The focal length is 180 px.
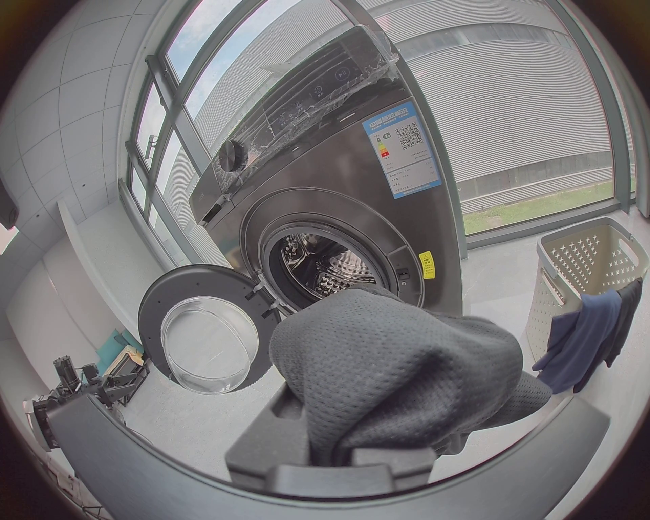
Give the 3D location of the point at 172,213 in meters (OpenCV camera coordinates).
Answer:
(-2.224, -0.666, 2.013)

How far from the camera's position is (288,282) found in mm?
528

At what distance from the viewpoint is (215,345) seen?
1.455ft

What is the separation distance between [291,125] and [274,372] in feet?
3.308

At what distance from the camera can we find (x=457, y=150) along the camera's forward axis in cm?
63.1

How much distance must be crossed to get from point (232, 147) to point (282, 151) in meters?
0.102

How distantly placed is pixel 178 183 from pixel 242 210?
2103 millimetres

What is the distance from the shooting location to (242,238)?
1.387ft

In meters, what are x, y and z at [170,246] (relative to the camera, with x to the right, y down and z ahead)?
(-2.696, -0.225, 2.443)

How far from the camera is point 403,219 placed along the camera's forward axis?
0.785 feet

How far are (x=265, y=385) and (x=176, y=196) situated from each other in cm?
236.7

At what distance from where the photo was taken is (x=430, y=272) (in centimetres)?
26.7

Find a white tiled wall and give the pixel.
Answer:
[61,103]

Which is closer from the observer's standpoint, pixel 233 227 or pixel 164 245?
pixel 233 227

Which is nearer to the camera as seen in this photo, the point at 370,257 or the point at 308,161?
the point at 308,161

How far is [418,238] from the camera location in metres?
0.245

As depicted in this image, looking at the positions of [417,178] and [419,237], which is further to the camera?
[419,237]

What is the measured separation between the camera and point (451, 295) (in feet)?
0.899
